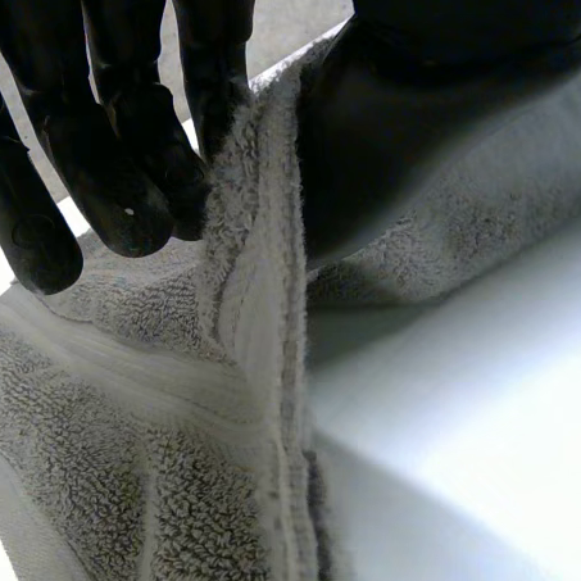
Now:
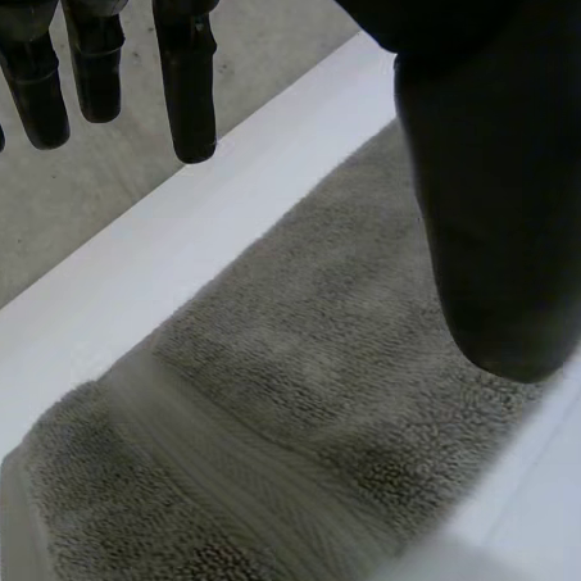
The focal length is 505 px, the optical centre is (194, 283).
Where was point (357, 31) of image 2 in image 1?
[340, 19]
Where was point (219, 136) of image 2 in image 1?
hidden
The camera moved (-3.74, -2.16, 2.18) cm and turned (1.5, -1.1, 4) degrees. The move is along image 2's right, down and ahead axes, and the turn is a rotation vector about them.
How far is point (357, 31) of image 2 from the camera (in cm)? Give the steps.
Match in image 1: (340, 19)
Lens distortion: small
Corrected for the turn = (340, 19) rotated by (-1.5, 1.1, -4) degrees = (330, 25)
Parallax in x = 330 - 357 = -27 px
Pixels from centre = 330 - 194 = 136 px
Depth = (focal length * move right - pixels from centre * move ahead) / parallax = (505 * (-3.74) - 136 * 2.18) / (-27) = (-1888.7 - 296.48) / (-27) = -2185.18 / (-27) = 80.9 cm
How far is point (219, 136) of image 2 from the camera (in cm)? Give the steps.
Match in image 1: hidden, so can't triangulate
Depth: about 71.0 cm
